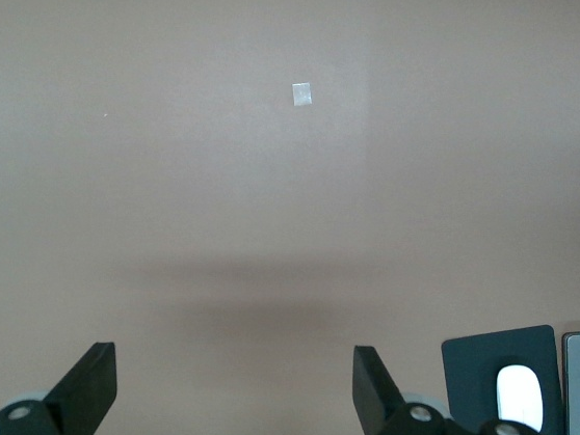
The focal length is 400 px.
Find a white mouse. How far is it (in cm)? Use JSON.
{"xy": [518, 384], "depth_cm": 56.9}
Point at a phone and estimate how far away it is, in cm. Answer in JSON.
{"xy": [575, 342], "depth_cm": 56.8}
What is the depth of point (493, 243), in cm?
56.8
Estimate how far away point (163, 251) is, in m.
0.581
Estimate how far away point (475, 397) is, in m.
0.585
